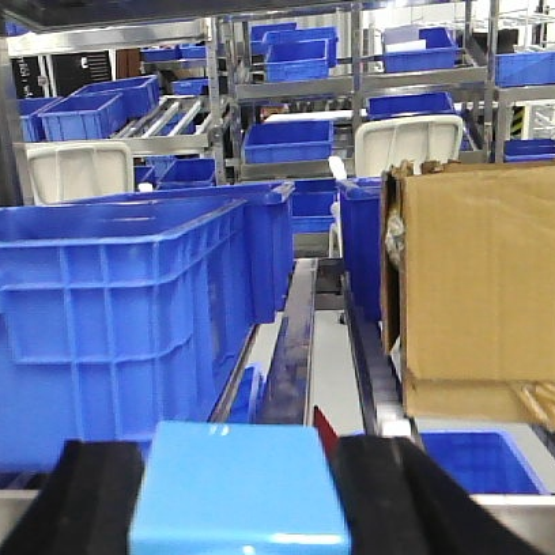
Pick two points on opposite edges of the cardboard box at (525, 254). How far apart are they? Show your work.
True size ≈ 19.9 cm
Edges: (525, 163), (525, 422)
Apparent size = 422 − 163 = 259 px
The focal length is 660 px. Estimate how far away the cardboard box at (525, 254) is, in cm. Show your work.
Distance = focal length × true size ÷ apparent size = 660 × 19.9 ÷ 259 = 50.7 cm
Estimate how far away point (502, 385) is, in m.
0.52
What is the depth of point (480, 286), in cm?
49.8
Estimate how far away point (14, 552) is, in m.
0.08
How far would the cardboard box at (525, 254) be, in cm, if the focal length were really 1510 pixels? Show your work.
Distance = focal length × true size ÷ apparent size = 1510 × 19.9 ÷ 259 = 116.0 cm
